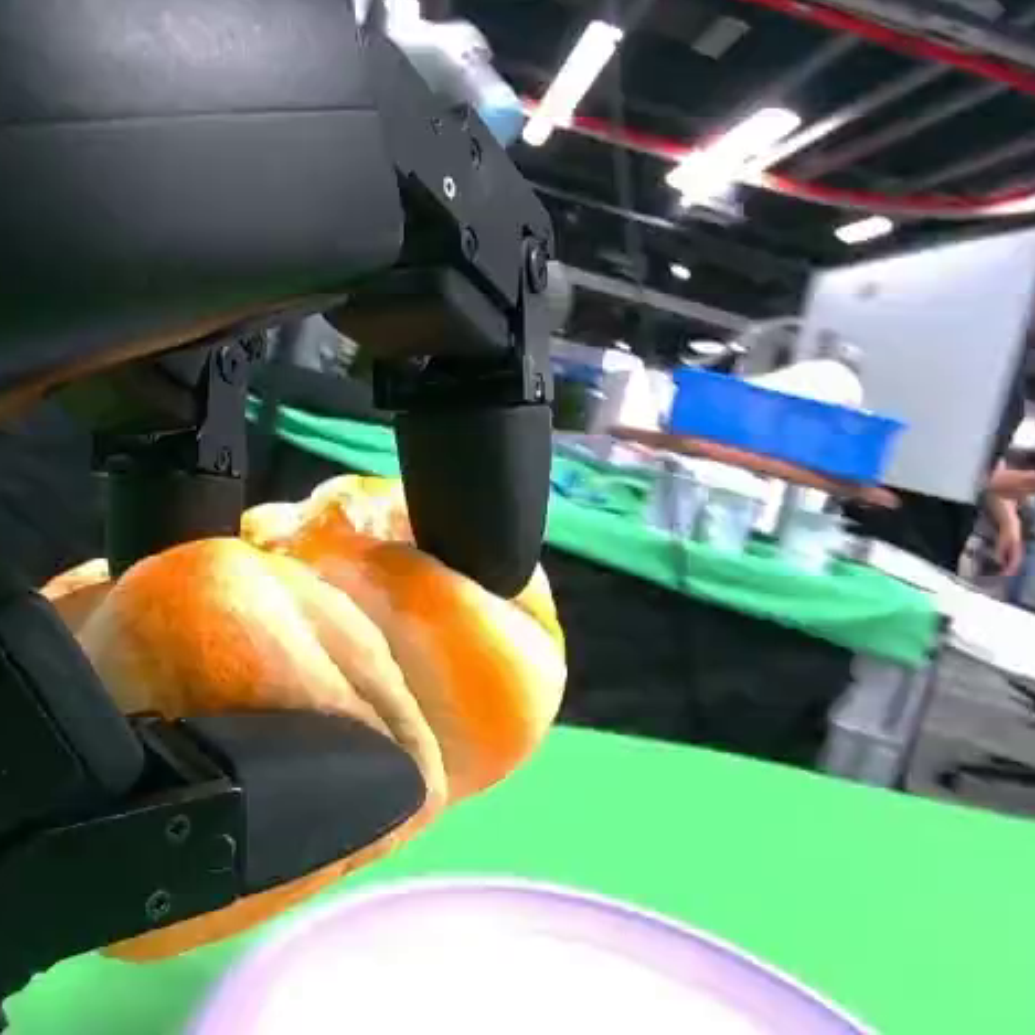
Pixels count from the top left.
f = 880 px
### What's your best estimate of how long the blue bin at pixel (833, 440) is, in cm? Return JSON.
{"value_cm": 21.5}

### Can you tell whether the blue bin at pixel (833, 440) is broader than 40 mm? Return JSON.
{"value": true}

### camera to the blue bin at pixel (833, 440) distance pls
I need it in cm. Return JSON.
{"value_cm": 86.9}

